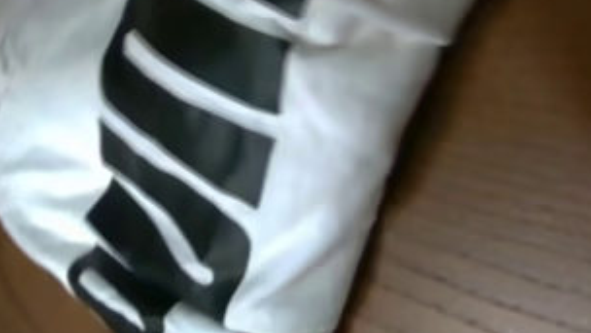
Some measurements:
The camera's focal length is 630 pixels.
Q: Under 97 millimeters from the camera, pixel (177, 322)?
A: No
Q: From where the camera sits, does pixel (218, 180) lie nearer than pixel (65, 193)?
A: Yes
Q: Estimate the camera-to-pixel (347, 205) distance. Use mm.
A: Roughly 168 millimeters
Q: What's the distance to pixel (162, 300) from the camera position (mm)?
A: Roughly 209 millimeters
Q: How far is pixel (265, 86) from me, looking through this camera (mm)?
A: Roughly 164 millimeters
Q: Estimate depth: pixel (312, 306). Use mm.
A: Roughly 181 millimeters
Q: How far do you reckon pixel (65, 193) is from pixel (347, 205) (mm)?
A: Roughly 132 millimeters
